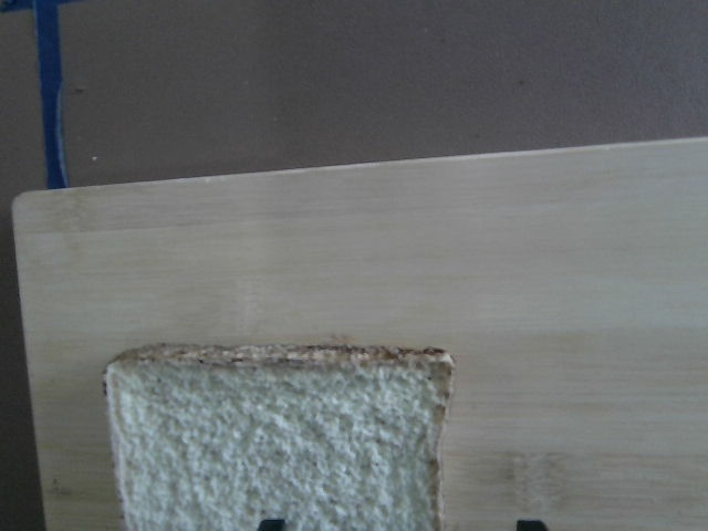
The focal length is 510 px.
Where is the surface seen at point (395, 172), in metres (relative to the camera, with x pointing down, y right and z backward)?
(-0.029, 0.013, -0.161)

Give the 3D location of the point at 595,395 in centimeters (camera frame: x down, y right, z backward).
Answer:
(4.0, 7.2, -15.4)

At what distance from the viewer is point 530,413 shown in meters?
0.158

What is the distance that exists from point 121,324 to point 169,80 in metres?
0.089

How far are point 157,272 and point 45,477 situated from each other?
0.090 m

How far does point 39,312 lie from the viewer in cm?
18.2

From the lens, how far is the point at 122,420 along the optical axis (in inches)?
6.42

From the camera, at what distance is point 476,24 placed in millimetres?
167

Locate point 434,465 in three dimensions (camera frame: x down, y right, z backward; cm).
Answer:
(5.9, 2.3, -14.9)

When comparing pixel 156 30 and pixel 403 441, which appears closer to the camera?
pixel 403 441

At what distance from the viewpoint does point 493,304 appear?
0.158 meters

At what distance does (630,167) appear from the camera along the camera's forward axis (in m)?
0.151

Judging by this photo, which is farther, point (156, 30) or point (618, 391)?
point (156, 30)

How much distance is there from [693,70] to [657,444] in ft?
0.375

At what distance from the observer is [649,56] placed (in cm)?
15.8

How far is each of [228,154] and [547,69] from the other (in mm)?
111

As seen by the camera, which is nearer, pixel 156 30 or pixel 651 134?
pixel 651 134

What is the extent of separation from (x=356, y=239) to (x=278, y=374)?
48 mm

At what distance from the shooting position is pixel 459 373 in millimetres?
161

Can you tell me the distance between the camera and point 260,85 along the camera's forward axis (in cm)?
18.0

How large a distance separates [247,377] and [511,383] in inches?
3.20
